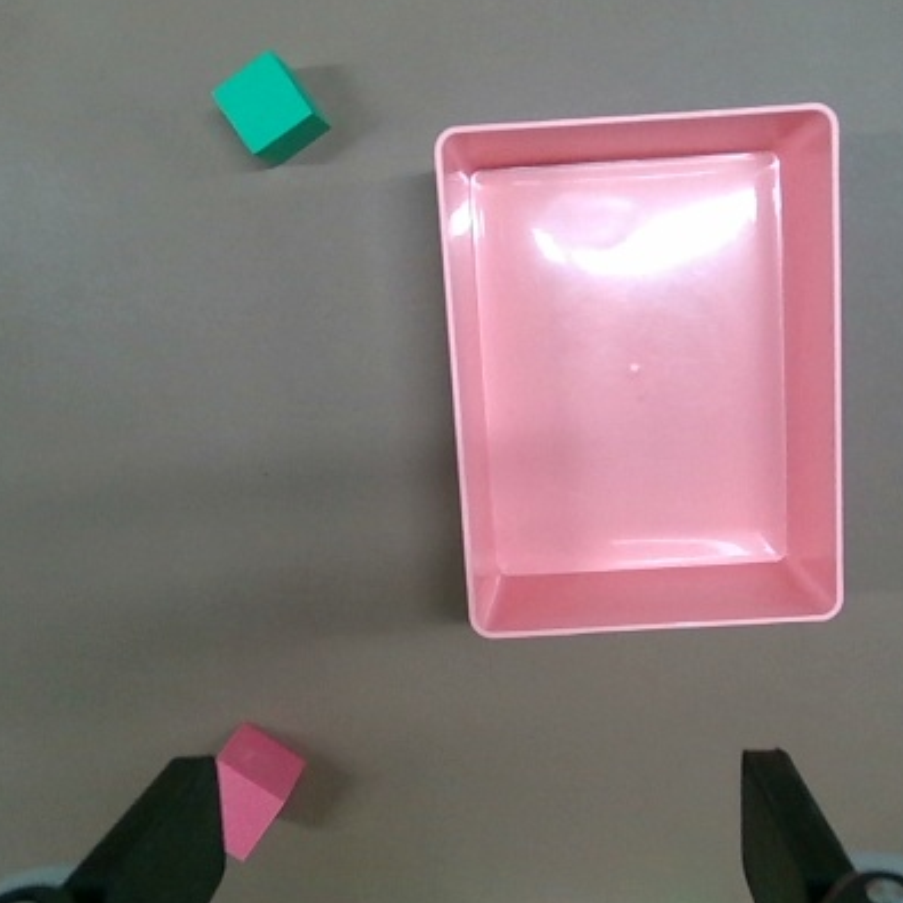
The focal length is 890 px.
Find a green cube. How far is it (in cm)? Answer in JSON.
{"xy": [264, 101], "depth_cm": 57.4}
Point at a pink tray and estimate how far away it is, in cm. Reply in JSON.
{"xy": [643, 266], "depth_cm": 63.3}
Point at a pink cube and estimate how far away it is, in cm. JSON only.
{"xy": [257, 769], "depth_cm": 65.7}
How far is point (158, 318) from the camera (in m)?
0.65
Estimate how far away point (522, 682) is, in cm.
68.5
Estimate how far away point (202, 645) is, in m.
0.69
